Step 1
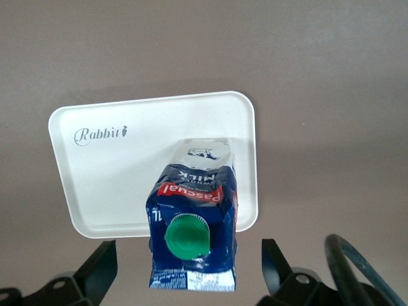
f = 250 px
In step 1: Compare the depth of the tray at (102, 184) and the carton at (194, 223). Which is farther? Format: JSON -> {"estimate": "tray"}
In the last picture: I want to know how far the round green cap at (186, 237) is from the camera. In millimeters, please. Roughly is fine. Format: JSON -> {"estimate_mm": 172}
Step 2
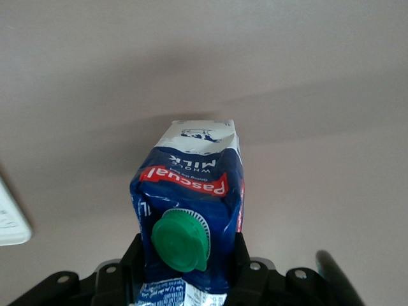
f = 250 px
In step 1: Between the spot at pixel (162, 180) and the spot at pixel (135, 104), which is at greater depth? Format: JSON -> {"estimate": "spot at pixel (135, 104)"}
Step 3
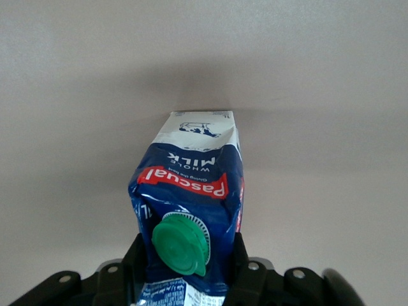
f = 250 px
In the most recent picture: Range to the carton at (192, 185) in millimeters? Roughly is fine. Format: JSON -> {"estimate_mm": 150}
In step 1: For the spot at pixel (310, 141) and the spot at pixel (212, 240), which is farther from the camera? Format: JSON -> {"estimate": "spot at pixel (310, 141)"}
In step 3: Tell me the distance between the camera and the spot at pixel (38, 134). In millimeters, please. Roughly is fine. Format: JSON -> {"estimate_mm": 325}
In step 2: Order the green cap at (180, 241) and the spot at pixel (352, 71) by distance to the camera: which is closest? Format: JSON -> {"estimate": "green cap at (180, 241)"}
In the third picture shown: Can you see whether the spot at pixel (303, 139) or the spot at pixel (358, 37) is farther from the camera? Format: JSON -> {"estimate": "spot at pixel (303, 139)"}
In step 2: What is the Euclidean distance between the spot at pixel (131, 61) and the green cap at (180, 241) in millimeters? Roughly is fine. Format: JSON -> {"estimate_mm": 303}
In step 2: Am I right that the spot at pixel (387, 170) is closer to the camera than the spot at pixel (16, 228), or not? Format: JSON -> {"estimate": true}
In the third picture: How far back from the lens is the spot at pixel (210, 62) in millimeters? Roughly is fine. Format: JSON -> {"estimate_mm": 270}
